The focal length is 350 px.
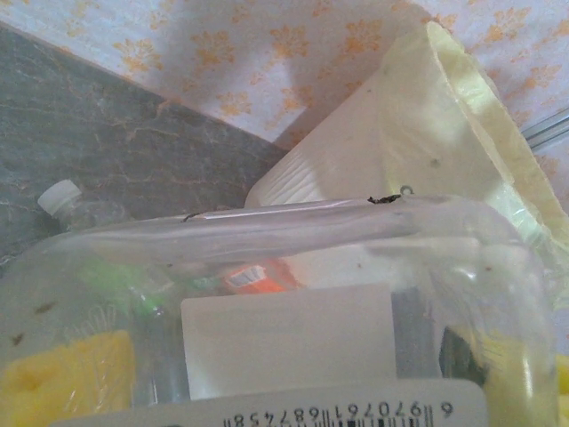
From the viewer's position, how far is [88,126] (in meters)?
0.385

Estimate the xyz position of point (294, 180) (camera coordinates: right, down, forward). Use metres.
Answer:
(0.017, -0.040, 0.406)

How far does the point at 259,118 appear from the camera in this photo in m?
0.550

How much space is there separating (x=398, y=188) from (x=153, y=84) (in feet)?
1.160

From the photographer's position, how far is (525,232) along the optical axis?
0.265m

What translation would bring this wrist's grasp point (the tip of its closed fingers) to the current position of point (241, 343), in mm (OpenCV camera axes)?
(-12, 0, 0)

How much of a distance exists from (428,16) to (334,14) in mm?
121

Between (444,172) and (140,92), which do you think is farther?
(140,92)

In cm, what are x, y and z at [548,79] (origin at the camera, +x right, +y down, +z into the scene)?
(42.3, -21.2, 54.5)

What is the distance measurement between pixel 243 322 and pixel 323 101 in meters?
0.488

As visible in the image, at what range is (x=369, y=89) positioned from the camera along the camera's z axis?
1.120 ft

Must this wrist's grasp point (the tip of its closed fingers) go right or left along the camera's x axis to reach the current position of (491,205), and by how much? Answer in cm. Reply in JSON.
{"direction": "right", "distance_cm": 15.5}

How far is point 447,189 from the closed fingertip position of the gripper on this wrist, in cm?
22.7

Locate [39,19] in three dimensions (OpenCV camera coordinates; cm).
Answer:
(-26.2, -21.2, 37.7)

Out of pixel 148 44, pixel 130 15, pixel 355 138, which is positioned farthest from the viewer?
pixel 148 44

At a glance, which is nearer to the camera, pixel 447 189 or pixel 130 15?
pixel 447 189

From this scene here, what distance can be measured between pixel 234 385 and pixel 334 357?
28 millimetres

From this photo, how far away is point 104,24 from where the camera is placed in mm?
391

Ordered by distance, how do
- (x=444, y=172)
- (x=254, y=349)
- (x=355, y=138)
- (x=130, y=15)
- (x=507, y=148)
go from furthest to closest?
(x=507, y=148)
(x=130, y=15)
(x=355, y=138)
(x=444, y=172)
(x=254, y=349)

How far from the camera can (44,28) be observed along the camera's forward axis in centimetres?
38.7

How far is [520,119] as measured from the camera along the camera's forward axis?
625 millimetres

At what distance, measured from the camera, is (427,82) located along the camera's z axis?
27.8 cm

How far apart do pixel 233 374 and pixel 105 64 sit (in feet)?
1.501

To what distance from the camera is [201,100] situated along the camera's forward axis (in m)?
0.503

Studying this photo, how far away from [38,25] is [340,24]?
1.130ft
